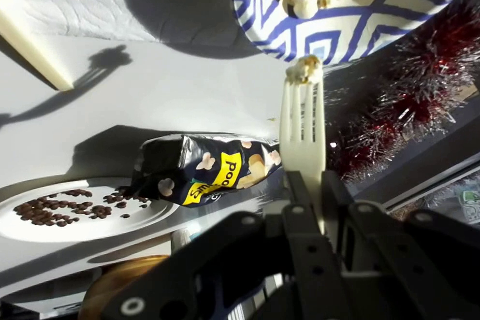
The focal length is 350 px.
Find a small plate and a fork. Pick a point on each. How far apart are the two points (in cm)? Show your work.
Small plate: at (3, 224), depth ≈ 40.8 cm
Fork: at (302, 138), depth ≈ 17.7 cm
Difference across the image ≈ 32.3 cm
Depth difference = 40.8 - 17.7 = 23.1 cm
Straight-line distance = √(difference across the image² + depth difference²) = √(32.3² + 23.1²) = 39.7 cm
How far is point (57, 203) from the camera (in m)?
0.422
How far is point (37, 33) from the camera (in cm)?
20.6
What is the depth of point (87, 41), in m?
0.221
